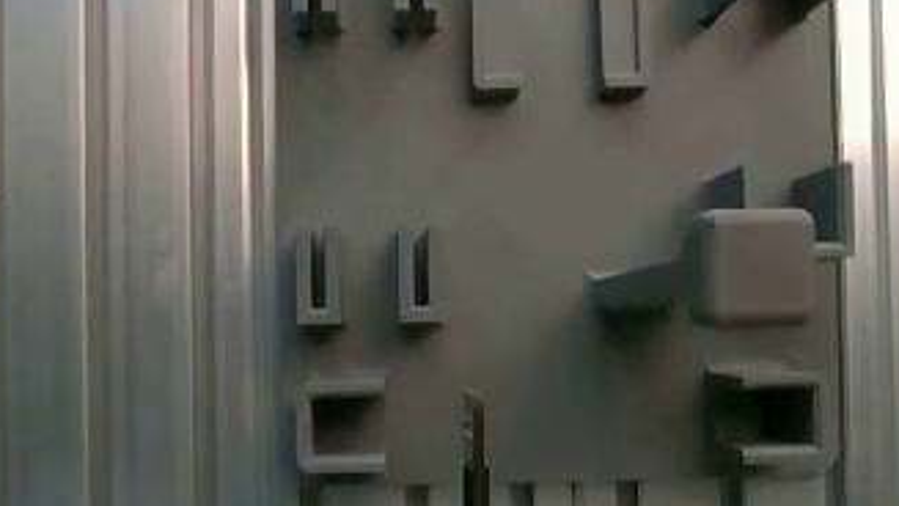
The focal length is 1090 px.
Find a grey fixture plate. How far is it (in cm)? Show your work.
Position in the image: (559, 185)
Edge pixels: (275, 195), (827, 186)
Span in pixels = sqrt((827 - 275)^2 + (195 - 186)^2) = 552 px
Physical span: about 19.8 cm
Depth = focal length * physical span / span in pixels = 1090 * 19.8 / 552 = 39.1 cm
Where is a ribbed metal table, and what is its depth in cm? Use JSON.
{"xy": [26, 210], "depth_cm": 40.6}
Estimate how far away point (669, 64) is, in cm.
40.4
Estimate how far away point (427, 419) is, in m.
0.403
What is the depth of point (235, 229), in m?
0.407
